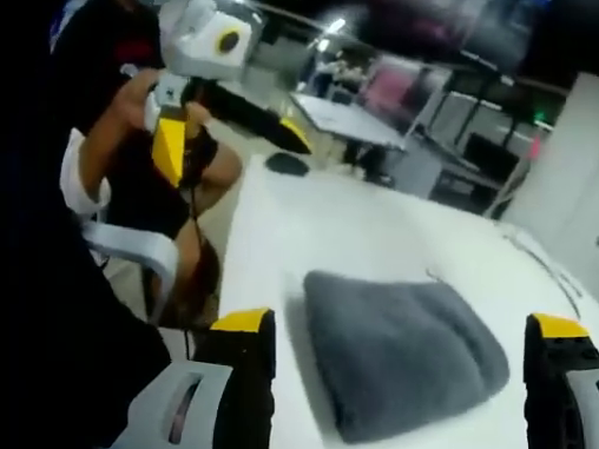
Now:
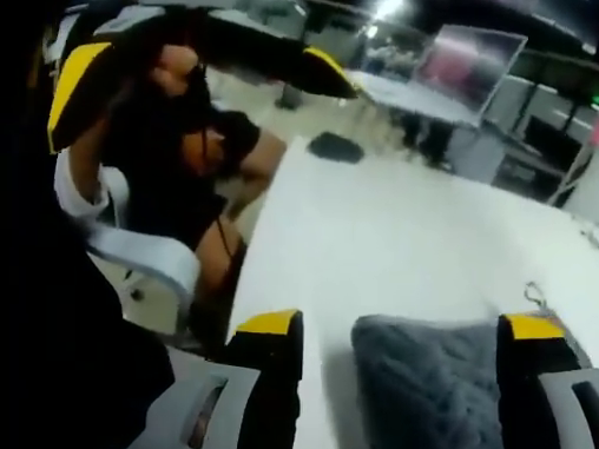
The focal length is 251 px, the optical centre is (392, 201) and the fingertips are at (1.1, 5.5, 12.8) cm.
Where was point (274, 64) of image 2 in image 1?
[256, 125]
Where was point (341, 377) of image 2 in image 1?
[298, 318]
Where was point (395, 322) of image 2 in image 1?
[339, 275]
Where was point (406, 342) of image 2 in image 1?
[348, 292]
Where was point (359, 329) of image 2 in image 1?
[310, 278]
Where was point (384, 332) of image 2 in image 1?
[329, 282]
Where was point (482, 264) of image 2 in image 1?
[400, 255]
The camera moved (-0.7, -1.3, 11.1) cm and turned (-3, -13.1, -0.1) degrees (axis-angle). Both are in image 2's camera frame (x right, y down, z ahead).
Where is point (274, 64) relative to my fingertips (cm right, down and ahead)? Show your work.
Same point in image 1: (256, 125)
Lens distortion: too large to triangulate
Estimated depth ≈ 13.8 cm
Right of the camera ≈ -8.1 cm
Down from the camera ≈ -9.4 cm
Offset = (right, down, depth) − fingertips = (-8.1, -9.4, 13.8) − (1.1, 5.5, 12.8) = (-9.2, -14.9, 1.0) cm
Is that point where the fingertips would close? no
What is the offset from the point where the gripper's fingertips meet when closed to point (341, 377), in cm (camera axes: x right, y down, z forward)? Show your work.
Same point in image 1: (298, 318)
Lens distortion: too large to triangulate
Estimated depth ≈ 14.0 cm
Right of the camera ≈ -3.6 cm
Down from the camera ≈ 12.2 cm
Offset = (right, down, depth) − fingertips = (-3.6, 12.2, 14.0) − (1.1, 5.5, 12.8) = (-4.7, 6.7, 1.2) cm
Is that point where the fingertips would close? no
